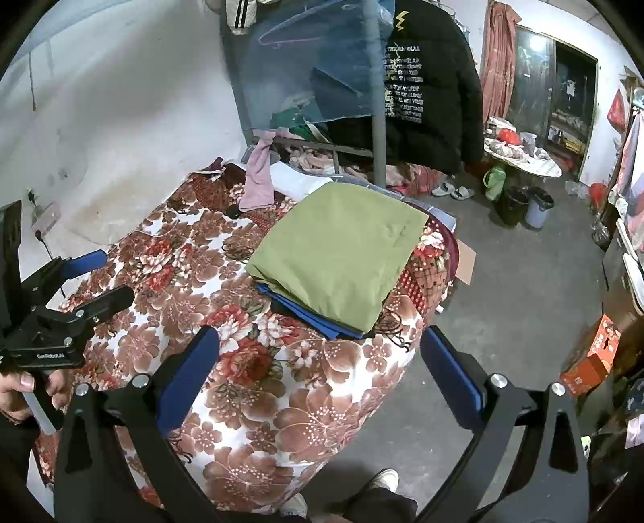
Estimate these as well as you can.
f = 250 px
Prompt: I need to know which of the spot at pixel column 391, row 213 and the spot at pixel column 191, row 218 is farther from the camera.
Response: the spot at pixel column 191, row 218

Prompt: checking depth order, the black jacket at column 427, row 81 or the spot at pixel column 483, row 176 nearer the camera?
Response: the black jacket at column 427, row 81

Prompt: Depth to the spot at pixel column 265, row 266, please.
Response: 52.0cm

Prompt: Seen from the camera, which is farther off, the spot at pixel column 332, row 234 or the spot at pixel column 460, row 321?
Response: the spot at pixel column 460, row 321

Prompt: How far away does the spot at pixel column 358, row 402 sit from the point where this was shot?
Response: 49.7cm

